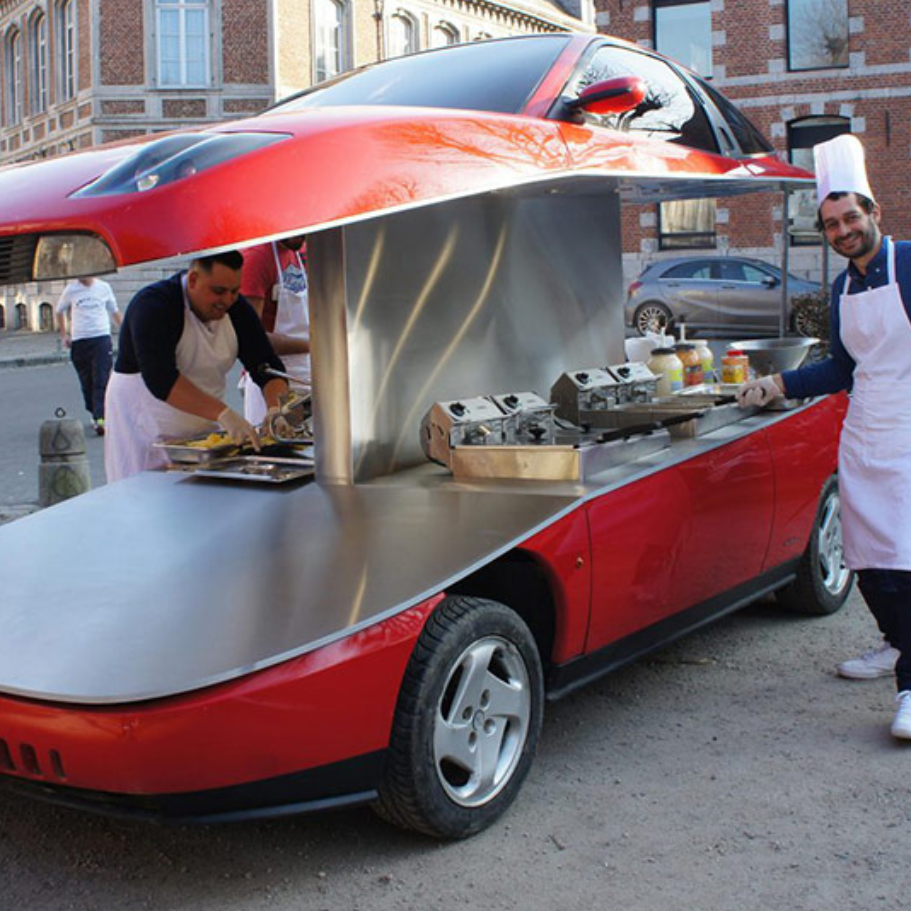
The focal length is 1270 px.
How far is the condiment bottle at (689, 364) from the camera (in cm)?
619.1
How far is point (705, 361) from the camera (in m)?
6.305
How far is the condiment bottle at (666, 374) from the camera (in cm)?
586.1
